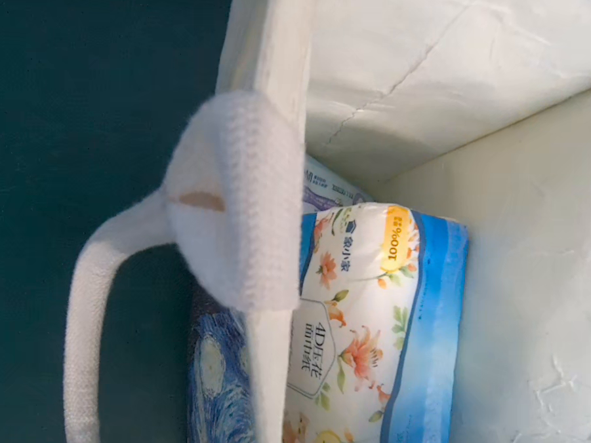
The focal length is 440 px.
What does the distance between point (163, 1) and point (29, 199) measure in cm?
17.5

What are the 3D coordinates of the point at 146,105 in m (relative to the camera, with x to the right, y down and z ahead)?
(-0.116, -0.084, 0.336)

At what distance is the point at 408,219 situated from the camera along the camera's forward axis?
0.203m

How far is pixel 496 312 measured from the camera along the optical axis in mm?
210

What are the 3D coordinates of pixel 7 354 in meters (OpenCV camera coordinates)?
(-0.207, 0.090, 0.302)

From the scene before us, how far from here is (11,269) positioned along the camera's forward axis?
11.96 inches

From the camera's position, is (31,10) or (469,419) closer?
(469,419)

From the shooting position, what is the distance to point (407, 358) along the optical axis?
0.202m

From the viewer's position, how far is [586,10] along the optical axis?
0.141 meters

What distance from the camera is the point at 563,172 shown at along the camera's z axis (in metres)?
0.188

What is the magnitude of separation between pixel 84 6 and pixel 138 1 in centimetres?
3.9

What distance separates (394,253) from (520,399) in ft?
0.268

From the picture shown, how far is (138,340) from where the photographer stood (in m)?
0.333

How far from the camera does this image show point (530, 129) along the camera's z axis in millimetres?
201

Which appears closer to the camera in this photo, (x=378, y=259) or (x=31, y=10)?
(x=378, y=259)

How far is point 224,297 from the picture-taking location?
70 millimetres

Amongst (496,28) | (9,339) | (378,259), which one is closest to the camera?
(496,28)

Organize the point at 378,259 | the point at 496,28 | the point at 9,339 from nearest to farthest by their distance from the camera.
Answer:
the point at 496,28 → the point at 378,259 → the point at 9,339

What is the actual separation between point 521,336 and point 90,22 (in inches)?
13.37

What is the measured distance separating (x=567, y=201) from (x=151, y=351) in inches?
11.36

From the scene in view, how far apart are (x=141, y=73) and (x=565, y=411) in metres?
0.328

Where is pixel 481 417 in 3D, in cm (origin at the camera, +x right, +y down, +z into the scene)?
(8.6, 8.6, 21.0)

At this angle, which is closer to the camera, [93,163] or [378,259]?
[378,259]
